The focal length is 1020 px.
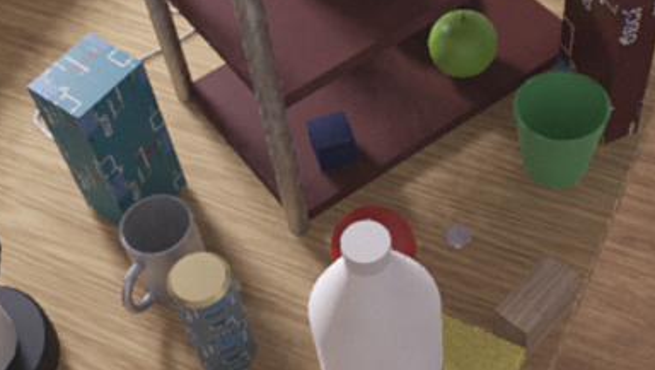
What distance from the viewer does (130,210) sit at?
3.051 feet

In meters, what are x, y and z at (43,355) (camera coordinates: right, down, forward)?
(-0.254, 0.153, 0.909)

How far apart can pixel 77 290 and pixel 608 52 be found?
54.9 centimetres

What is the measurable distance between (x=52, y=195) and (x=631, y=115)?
59.4 centimetres

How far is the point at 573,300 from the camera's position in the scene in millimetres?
912

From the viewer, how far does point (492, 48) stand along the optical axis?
104.0cm

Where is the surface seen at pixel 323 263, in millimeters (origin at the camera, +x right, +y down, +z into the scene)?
(-4, 75, 975)

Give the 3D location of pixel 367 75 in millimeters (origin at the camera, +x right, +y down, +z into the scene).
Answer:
(43, -117, 1092)

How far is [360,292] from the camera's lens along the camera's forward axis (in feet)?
2.057

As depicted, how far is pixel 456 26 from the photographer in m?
1.033

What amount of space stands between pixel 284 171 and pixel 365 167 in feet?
0.429

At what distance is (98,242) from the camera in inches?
40.09

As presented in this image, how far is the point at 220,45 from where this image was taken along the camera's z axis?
0.904m

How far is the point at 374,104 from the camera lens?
1.066m

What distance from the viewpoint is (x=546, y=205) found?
988 mm

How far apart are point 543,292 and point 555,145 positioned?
0.141m
